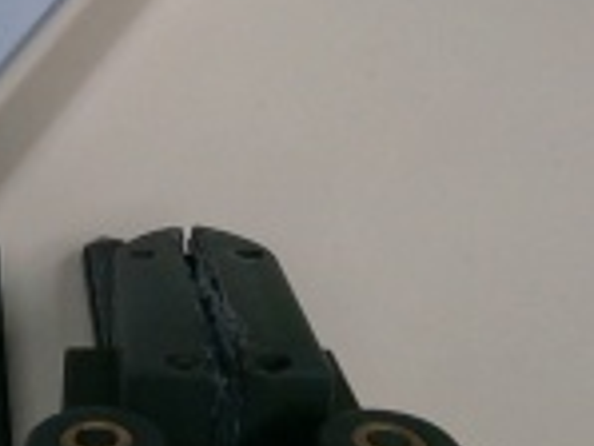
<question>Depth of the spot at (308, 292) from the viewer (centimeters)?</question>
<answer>13.5 cm</answer>
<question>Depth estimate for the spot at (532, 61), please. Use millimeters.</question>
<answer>164 mm</answer>
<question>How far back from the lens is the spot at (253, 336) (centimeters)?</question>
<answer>8.1 cm</answer>
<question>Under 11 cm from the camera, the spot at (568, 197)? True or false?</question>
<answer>false</answer>
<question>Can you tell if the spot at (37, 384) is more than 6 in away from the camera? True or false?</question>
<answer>false</answer>
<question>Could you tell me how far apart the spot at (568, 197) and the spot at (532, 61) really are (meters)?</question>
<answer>0.026 m</answer>
